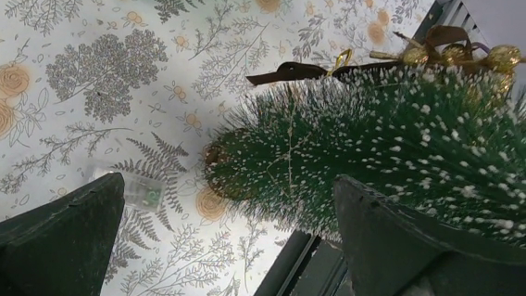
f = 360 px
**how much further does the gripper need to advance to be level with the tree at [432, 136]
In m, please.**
0.025 metres.

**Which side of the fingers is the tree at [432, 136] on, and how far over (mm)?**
That's 94 millimetres right.

